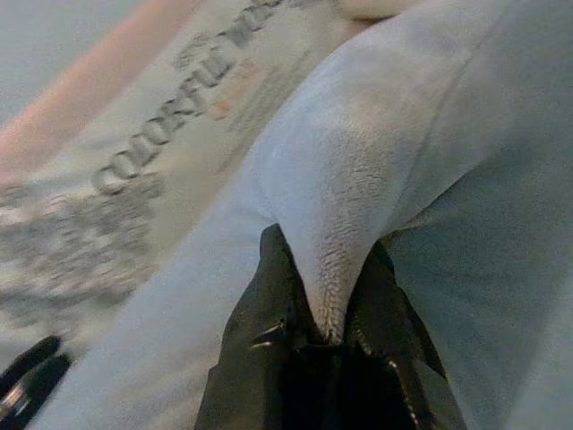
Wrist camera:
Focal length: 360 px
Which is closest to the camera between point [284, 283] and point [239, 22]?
Point [284, 283]
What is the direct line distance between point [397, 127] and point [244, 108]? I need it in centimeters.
75.1 centimetres
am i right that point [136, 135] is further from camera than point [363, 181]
Yes
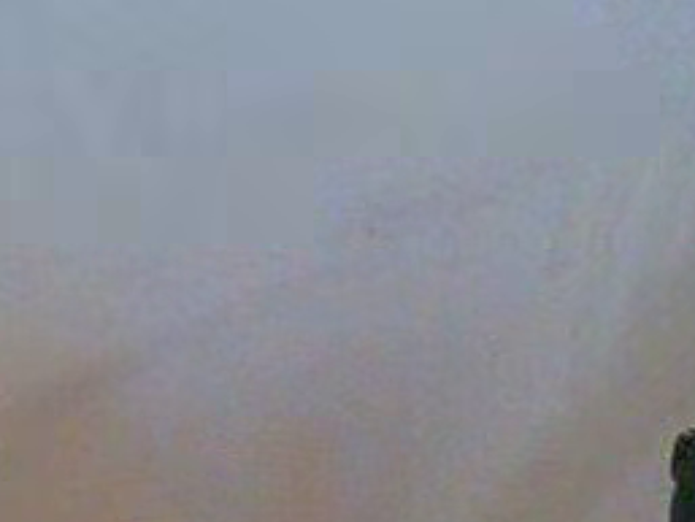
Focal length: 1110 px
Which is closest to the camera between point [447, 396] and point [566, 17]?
Point [566, 17]
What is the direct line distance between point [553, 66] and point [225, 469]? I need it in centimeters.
13.4 centimetres
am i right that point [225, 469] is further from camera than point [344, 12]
Yes
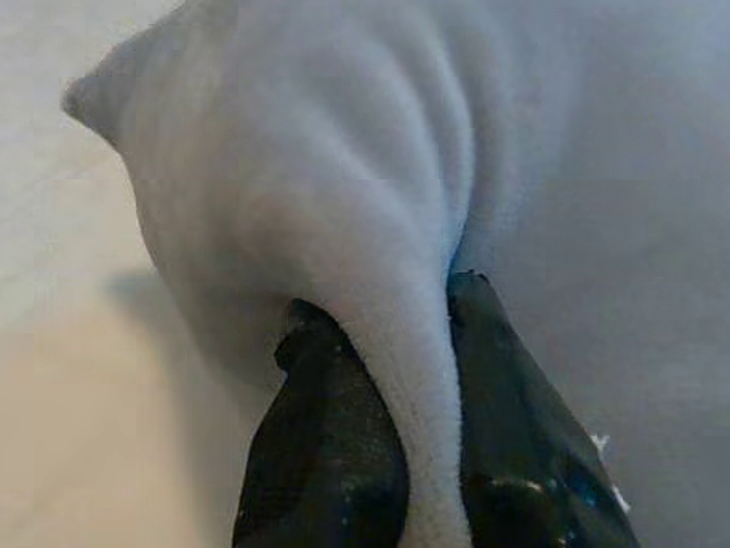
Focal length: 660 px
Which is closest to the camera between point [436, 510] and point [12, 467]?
Point [436, 510]
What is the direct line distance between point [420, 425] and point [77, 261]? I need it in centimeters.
39.9 centimetres
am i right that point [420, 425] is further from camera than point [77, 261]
No
